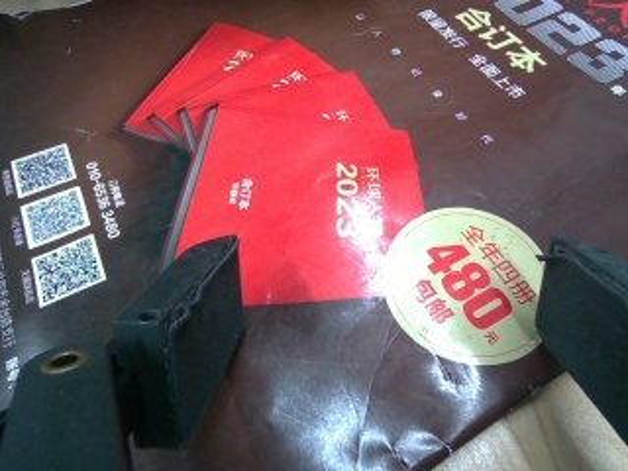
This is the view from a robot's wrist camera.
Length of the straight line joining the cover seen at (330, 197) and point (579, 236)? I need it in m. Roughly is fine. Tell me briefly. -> Best guess: 0.07 m.
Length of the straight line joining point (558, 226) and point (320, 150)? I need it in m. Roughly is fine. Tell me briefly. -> Best guess: 0.07 m.
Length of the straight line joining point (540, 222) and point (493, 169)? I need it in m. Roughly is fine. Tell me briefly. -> Best guess: 0.02 m.
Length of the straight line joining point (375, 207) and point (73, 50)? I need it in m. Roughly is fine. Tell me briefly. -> Best guess: 0.14 m.
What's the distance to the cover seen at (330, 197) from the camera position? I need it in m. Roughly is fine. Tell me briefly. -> 0.12 m, roughly.
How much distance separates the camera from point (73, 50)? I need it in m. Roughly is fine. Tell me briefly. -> Roughly 0.18 m.
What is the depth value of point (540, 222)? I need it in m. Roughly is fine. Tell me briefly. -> Somewhere near 0.11 m.
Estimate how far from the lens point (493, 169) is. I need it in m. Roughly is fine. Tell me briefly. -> Somewhere near 0.12 m.
